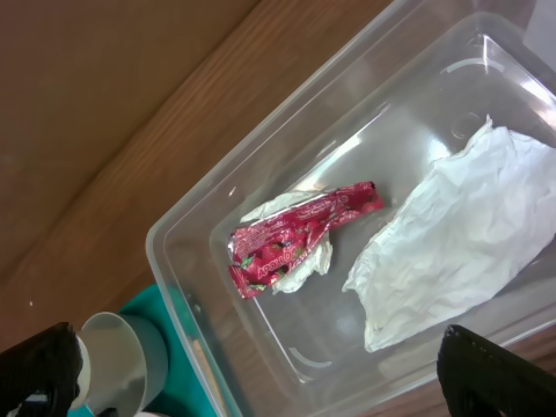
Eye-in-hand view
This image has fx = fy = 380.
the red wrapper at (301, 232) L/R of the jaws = right
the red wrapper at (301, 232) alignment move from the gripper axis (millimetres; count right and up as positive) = [35, -76]
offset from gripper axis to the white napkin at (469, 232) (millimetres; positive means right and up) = [151, -56]
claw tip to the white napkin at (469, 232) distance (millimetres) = 231
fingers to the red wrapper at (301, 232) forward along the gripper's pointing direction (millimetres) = 201
